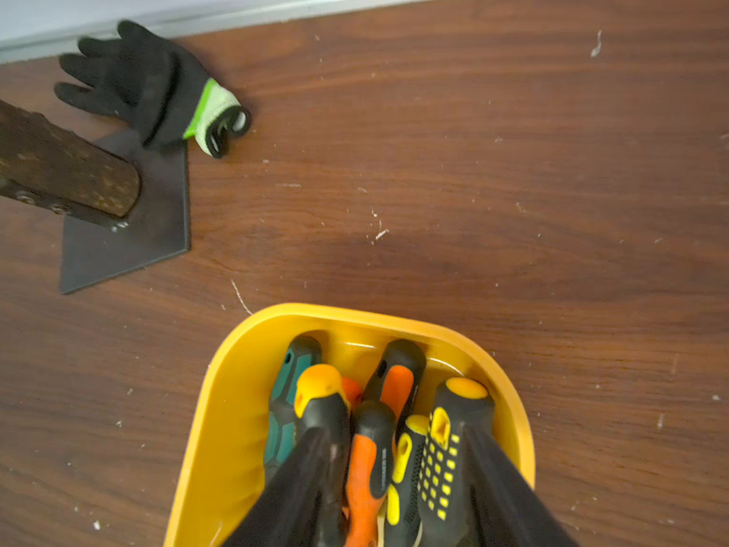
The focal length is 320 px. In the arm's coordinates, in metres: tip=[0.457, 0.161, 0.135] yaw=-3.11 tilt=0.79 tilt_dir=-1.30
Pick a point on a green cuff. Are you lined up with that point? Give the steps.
Green cuff: pixel (211, 108)
Going straight down, the gripper lands at: (417, 412)
Gap right in the picture ≈ -0.176 m
Gap up in the picture ≈ 0.225 m
Picture right, in the arm's axes = (cos(yaw), sin(yaw)) = (cos(-3.11), sin(-3.11)) = (-1.000, -0.032)
Picture up, in the arm's axes = (-sin(yaw), cos(yaw)) = (0.032, -1.000)
Move = gap right × picture right + gap up × picture up = -0.176 × (-1.000, -0.032) + 0.225 × (0.032, -1.000) = (0.183, -0.219) m
Goal = tip + move = (0.457, 0.161) + (0.183, -0.219) = (0.640, -0.058) m
Distance to move = √(0.183² + (-0.219)²) = 0.285 m
Lined up (within 0.02 m)? 0.285 ≥ 0.02, so no
